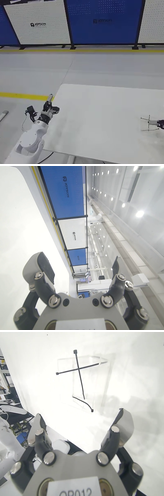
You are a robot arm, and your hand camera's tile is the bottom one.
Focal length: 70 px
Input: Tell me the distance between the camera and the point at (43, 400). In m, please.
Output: 0.343 meters
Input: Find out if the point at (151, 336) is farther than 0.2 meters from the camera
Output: No
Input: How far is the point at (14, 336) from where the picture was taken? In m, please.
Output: 0.252 meters
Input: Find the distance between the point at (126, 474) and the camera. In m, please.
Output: 0.067 meters
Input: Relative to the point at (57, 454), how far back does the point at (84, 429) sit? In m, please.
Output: 0.161 meters
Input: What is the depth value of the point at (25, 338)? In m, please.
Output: 0.220 meters
